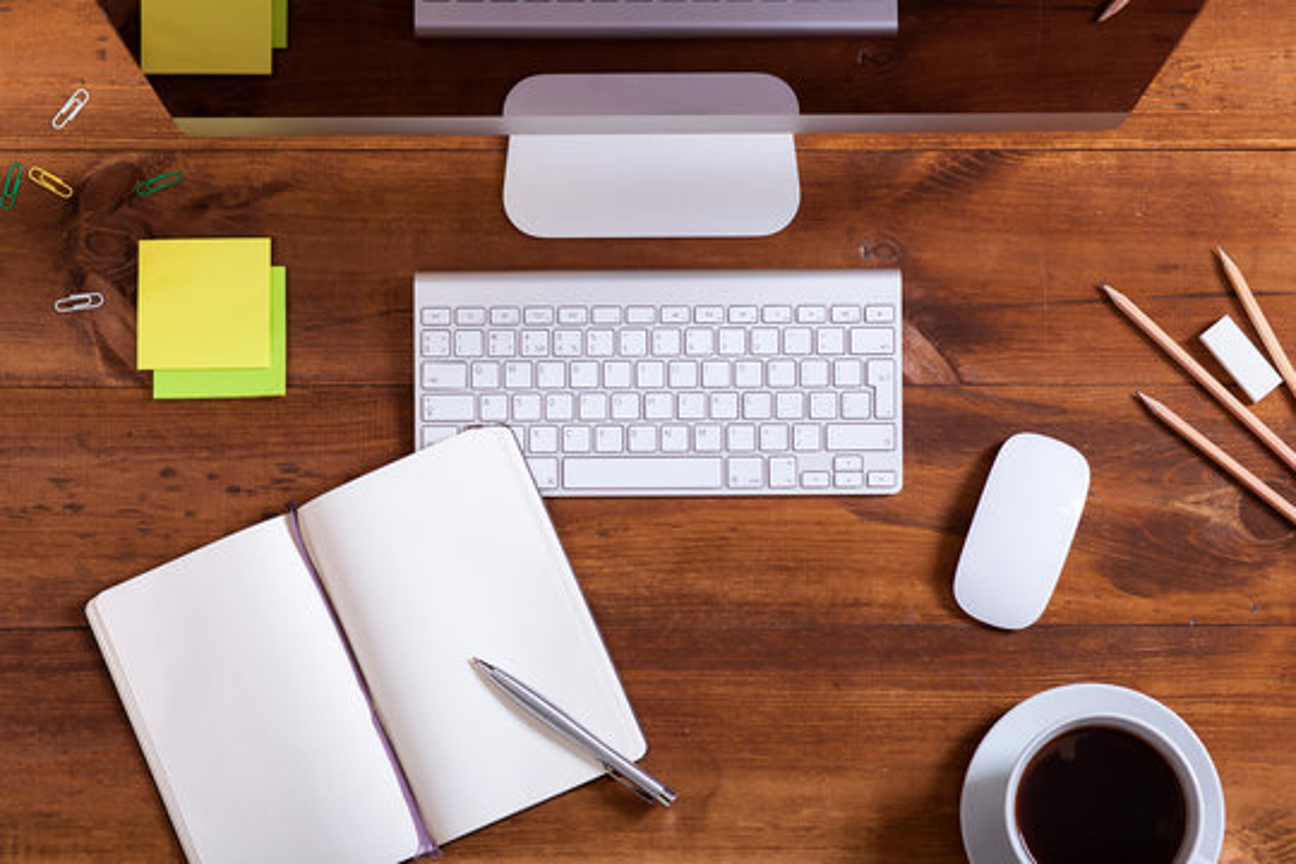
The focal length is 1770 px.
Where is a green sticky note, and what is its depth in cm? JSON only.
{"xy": [238, 378], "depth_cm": 104.3}
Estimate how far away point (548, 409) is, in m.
1.033
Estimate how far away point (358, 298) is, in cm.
105.4
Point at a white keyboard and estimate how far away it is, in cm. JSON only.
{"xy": [670, 378], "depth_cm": 103.6}
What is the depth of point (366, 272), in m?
1.055
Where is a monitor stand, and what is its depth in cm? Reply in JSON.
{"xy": [651, 157], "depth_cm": 103.0}
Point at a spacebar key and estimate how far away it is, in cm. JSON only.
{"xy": [642, 474], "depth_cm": 103.4}
